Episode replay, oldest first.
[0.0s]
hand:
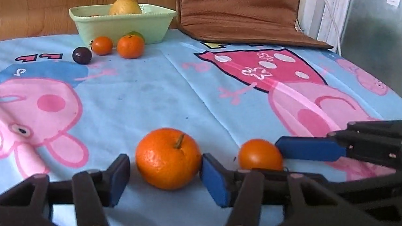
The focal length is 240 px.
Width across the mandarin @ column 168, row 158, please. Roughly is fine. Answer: I'd say 39 mm.
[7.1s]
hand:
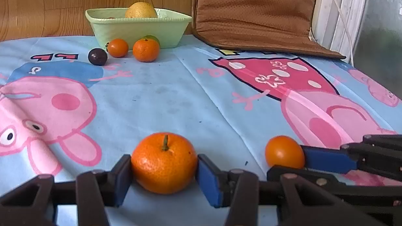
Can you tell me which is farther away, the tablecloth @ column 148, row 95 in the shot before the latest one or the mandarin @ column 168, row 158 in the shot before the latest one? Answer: The tablecloth, by depth.
